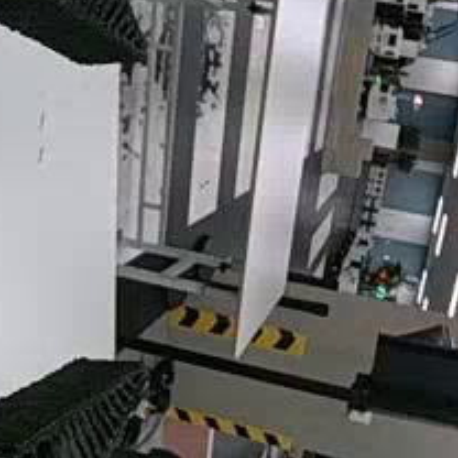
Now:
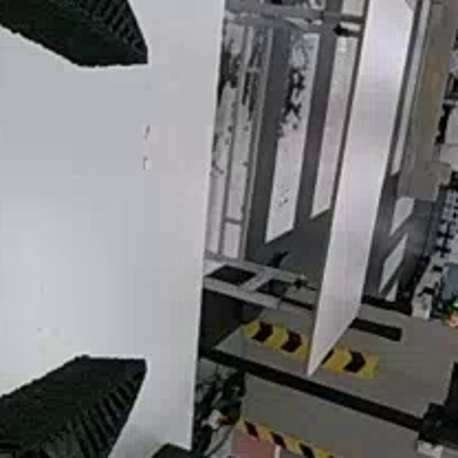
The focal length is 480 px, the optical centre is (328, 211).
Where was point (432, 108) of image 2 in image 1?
[354, 83]
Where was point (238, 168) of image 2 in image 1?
[154, 150]
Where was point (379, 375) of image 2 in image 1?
[309, 350]
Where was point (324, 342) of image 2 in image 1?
[252, 323]
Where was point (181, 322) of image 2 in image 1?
[94, 317]
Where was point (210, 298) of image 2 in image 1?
[128, 288]
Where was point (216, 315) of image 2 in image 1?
[138, 305]
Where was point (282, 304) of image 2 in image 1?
[207, 289]
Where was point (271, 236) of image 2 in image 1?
[194, 219]
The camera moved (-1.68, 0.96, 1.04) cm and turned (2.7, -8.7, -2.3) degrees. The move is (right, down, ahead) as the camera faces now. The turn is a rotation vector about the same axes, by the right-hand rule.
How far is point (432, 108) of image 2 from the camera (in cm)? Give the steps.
Same point in image 1: (354, 83)
Lens distortion: small
Without the rotation = (354, 83) rotated by (-2.7, 8.7, 2.3) degrees = (432, 107)
Parallax in y = 107 - 108 = -1 px, too small to triangulate
Depth by eye ≈ 671.9 cm
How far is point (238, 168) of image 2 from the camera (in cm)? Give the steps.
Same point in image 1: (154, 150)
Lens distortion: small
Without the rotation = (154, 150) rotated by (-2.7, 8.7, 2.3) degrees = (235, 170)
Parallax in x = 235 - 238 = -3 px, too small to triangulate
Depth by eye ≈ 226.2 cm
